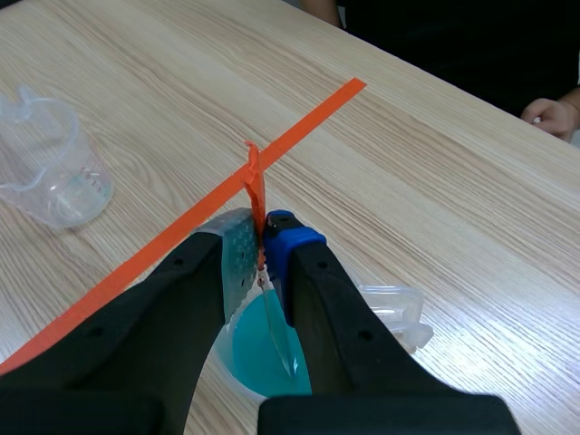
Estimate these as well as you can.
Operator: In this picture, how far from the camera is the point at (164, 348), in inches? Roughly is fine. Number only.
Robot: 3
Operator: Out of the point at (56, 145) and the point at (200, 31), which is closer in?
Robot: point at (56, 145)
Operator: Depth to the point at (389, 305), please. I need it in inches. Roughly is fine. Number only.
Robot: 9
